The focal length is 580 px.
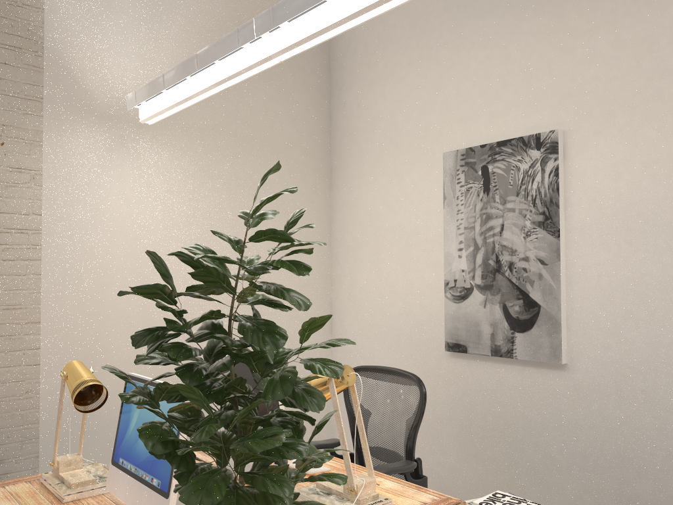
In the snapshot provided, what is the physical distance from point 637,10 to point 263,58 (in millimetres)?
1804

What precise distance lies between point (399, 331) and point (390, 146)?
1225mm

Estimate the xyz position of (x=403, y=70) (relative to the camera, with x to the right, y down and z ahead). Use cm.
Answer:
(44, -125, 381)

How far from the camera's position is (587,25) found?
2888 mm

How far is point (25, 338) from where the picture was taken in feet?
9.66

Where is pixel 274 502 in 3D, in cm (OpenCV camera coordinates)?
(-11, 44, 107)

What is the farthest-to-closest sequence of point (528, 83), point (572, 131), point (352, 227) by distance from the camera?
point (352, 227) > point (528, 83) > point (572, 131)

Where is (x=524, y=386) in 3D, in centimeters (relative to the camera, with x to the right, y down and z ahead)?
(101, 67, 311)

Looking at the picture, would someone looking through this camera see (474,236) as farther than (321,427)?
Yes

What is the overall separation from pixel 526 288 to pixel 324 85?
2.20m

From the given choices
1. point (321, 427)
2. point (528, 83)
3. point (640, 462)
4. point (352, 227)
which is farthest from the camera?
point (352, 227)

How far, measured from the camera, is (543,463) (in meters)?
3.03

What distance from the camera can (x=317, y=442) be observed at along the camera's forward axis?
10.2 feet

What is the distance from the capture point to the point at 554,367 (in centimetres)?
299

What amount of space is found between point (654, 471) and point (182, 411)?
7.62ft

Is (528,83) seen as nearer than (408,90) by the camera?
Yes

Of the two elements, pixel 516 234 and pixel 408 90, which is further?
pixel 408 90

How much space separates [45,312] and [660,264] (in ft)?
9.83

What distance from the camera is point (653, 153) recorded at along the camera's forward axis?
2650mm

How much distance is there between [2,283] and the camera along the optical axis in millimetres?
2885

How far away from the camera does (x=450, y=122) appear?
138 inches

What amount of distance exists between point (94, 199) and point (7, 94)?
0.65m

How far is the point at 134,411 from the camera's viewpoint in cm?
205
